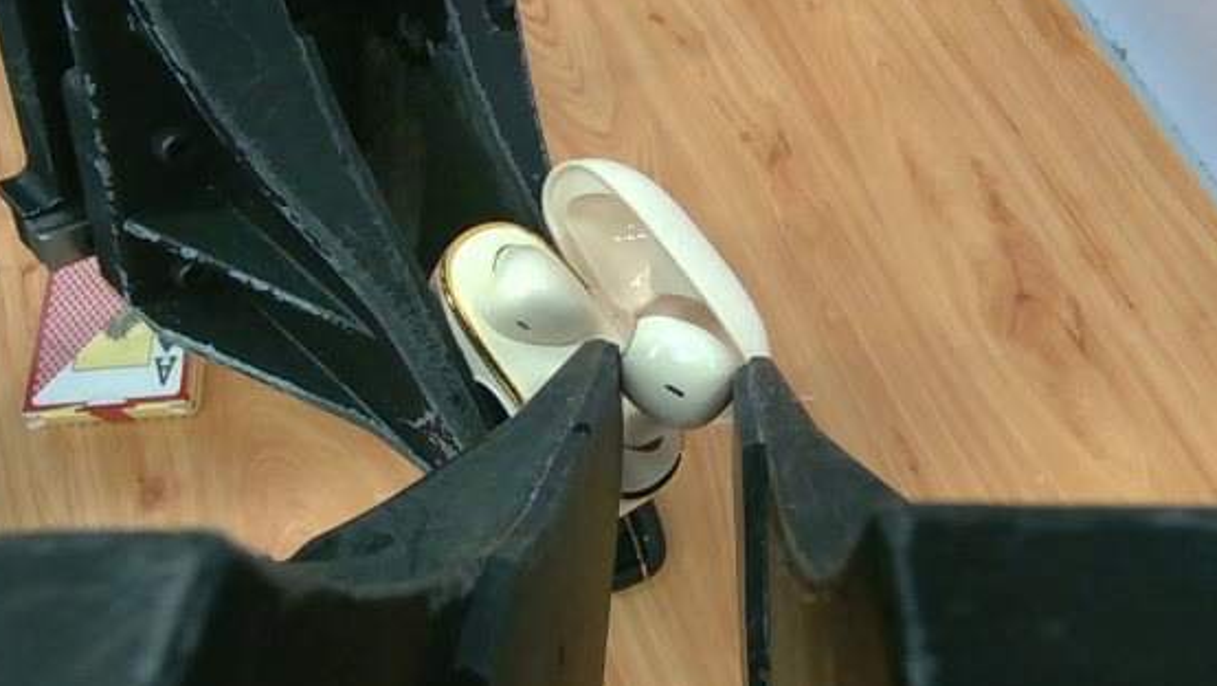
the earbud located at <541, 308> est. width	1.7 cm
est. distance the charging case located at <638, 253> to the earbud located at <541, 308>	1.8 cm
